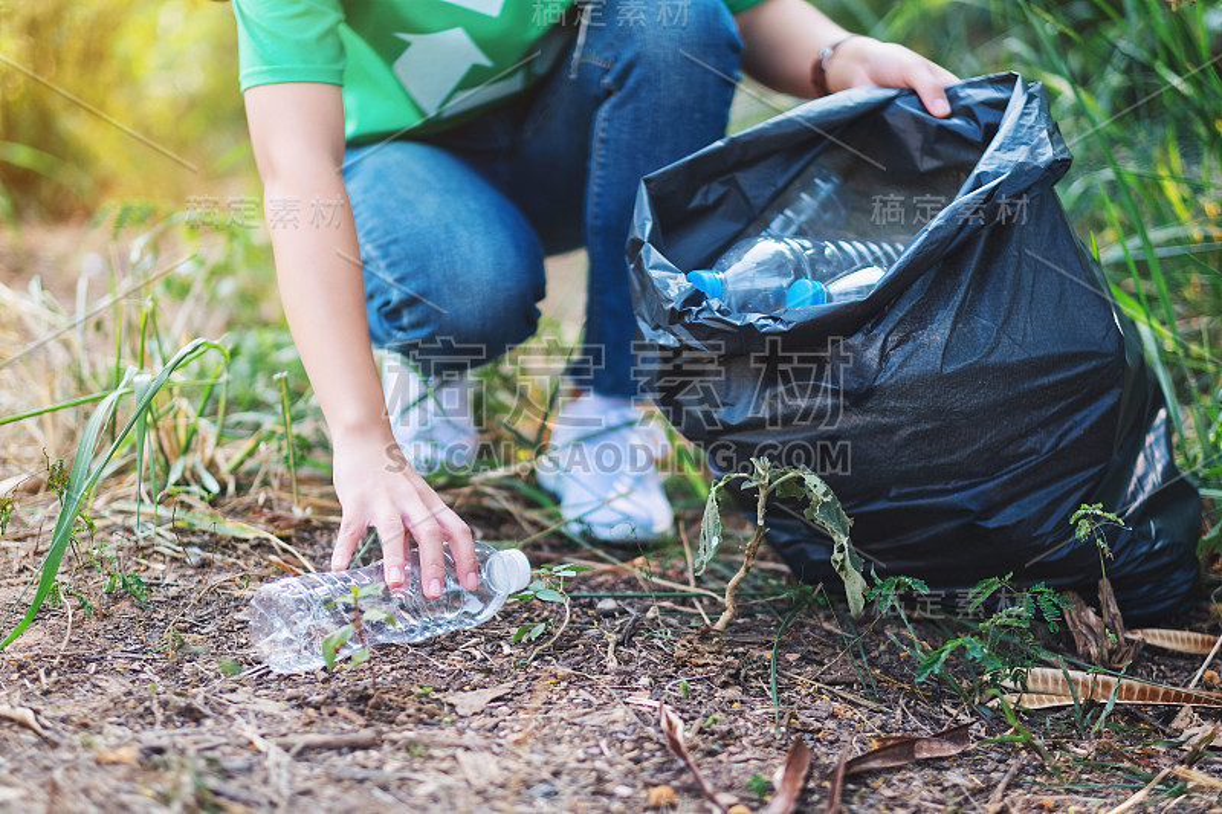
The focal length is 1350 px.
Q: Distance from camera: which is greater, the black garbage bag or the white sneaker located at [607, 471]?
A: the white sneaker
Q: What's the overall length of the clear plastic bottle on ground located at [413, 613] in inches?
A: 8.6 in
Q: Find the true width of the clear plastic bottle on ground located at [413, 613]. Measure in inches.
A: 2.4 in
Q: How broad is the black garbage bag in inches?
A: 19.3 in
